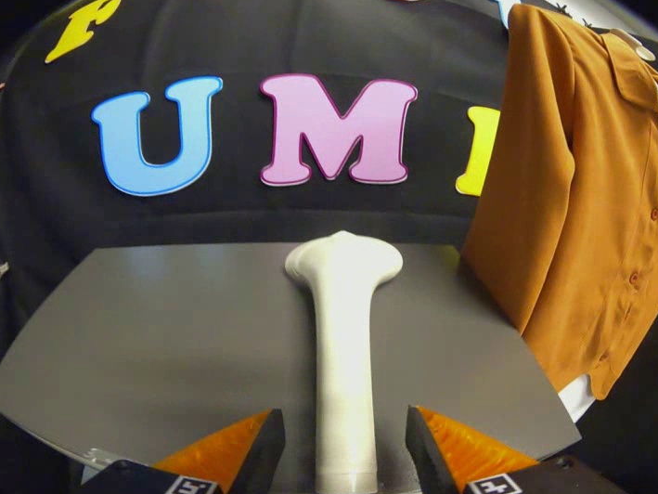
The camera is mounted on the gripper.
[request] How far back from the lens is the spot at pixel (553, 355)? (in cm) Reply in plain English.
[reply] The depth of the spot at pixel (553, 355) is 25.8 centimetres.
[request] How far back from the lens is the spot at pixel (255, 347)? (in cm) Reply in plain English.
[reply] The depth of the spot at pixel (255, 347) is 21.6 centimetres.
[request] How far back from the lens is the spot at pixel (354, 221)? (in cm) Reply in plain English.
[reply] The depth of the spot at pixel (354, 221) is 77.5 centimetres.
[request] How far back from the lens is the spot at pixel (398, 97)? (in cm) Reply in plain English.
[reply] The depth of the spot at pixel (398, 97) is 63.4 centimetres.
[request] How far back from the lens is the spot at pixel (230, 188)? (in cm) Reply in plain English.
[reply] The depth of the spot at pixel (230, 188) is 68.6 centimetres.
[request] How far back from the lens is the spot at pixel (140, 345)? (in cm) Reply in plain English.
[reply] The depth of the spot at pixel (140, 345) is 20.9 centimetres.
